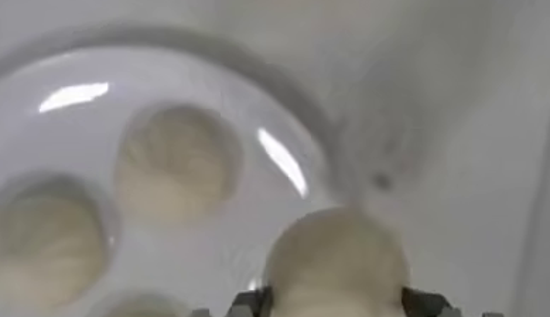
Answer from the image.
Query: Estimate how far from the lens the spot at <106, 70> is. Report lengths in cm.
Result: 33 cm
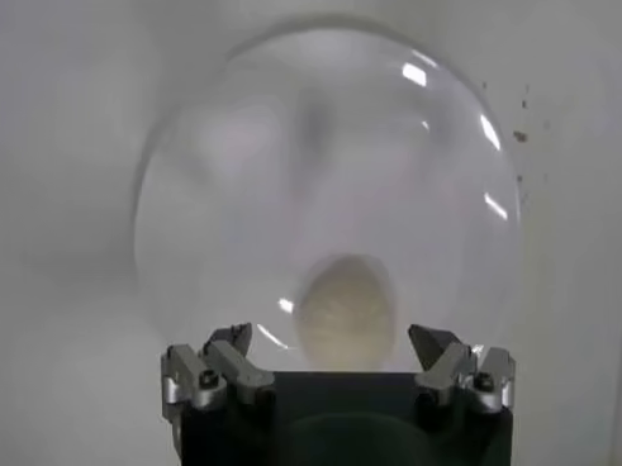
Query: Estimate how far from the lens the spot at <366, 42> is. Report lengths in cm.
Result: 33 cm
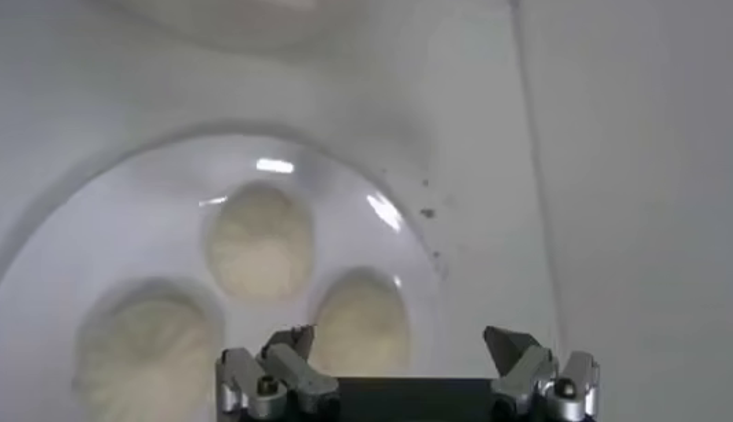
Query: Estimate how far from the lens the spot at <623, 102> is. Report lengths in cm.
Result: 41 cm
